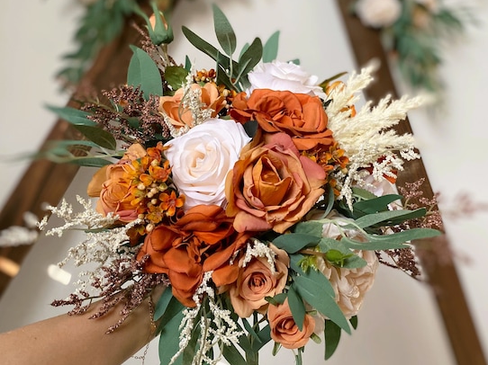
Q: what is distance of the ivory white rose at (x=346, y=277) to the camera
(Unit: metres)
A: It's 0.711 metres away.
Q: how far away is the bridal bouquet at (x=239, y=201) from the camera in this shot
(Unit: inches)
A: Around 26.3 inches.
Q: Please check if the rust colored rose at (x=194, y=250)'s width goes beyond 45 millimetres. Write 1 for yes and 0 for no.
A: 1
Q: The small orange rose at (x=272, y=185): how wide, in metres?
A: Around 0.085 metres across.
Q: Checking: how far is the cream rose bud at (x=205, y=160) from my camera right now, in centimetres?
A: 67.8 centimetres or so.
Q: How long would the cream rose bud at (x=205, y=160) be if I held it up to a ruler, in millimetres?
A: 87 millimetres.
